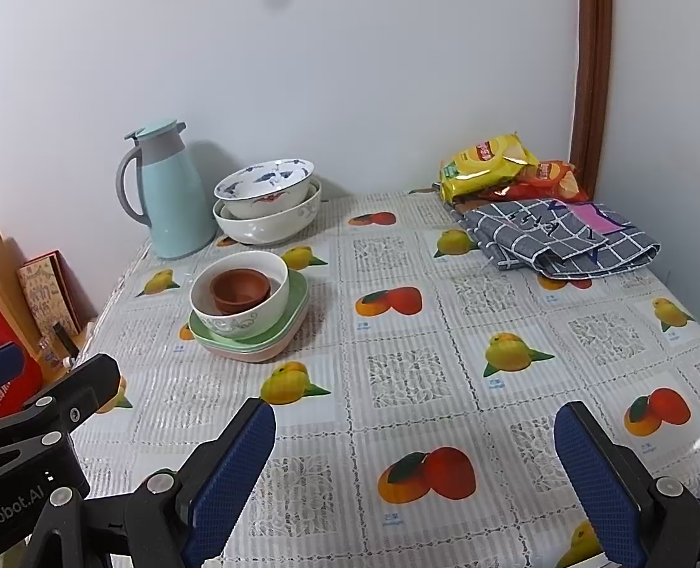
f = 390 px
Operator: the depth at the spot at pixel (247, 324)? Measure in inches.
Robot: 16 inches from the camera.
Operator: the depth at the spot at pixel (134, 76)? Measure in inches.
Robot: 24 inches from the camera.
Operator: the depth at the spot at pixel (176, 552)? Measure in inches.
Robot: 2 inches from the camera.
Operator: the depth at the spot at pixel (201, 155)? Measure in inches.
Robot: 28 inches from the camera.
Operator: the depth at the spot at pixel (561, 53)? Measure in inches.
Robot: 25 inches from the camera.
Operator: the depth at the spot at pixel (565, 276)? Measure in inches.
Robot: 18 inches from the camera.
